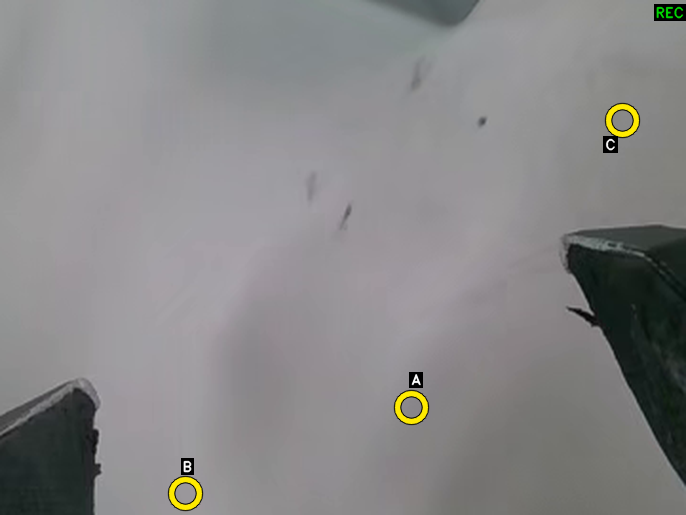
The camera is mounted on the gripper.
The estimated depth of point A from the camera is 124mm.
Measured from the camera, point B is 131mm away.
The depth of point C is 128mm.
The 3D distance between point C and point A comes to 58mm.
